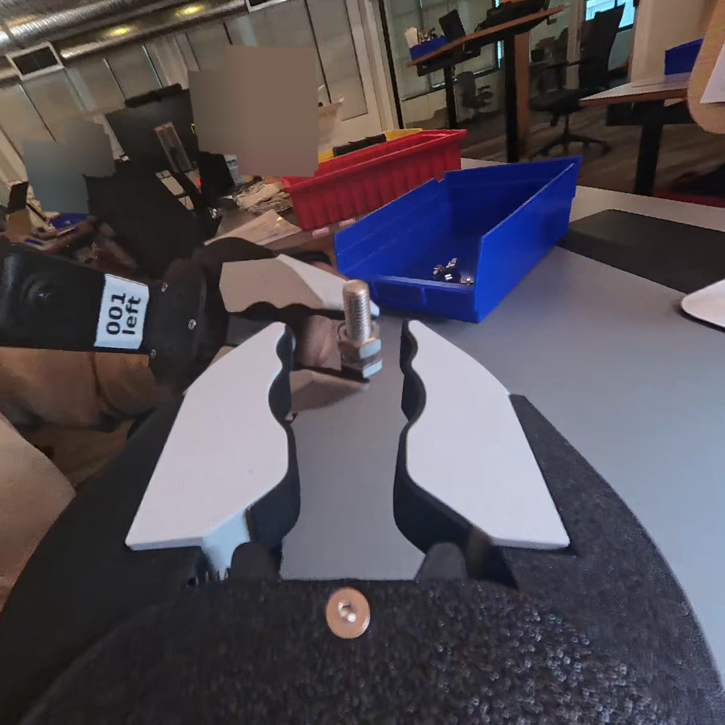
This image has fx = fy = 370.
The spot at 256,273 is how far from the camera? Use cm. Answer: 17.8 cm
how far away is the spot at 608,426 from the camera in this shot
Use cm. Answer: 28.2 cm
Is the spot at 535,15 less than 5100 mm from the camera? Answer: Yes
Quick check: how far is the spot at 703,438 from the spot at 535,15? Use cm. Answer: 349.9 cm
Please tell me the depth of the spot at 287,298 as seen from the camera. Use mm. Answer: 164 mm
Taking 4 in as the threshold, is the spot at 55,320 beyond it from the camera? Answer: Yes
